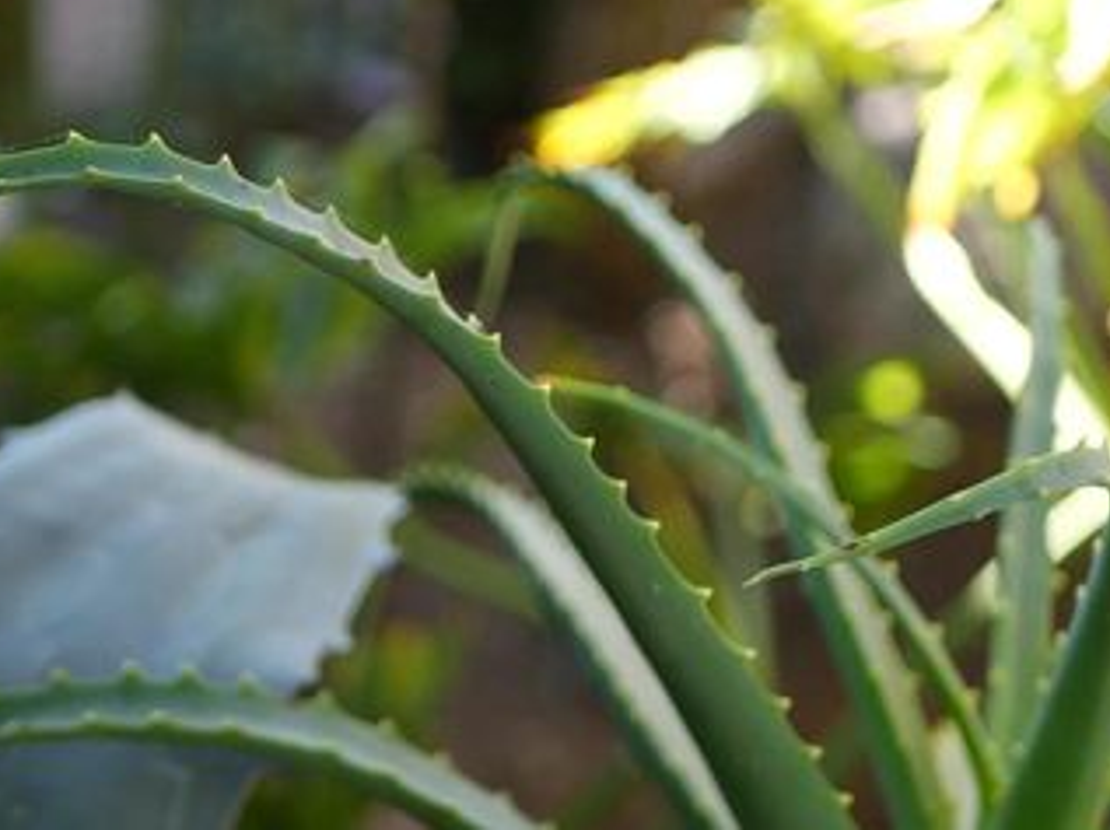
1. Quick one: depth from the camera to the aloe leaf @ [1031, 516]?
About 1.35 meters.
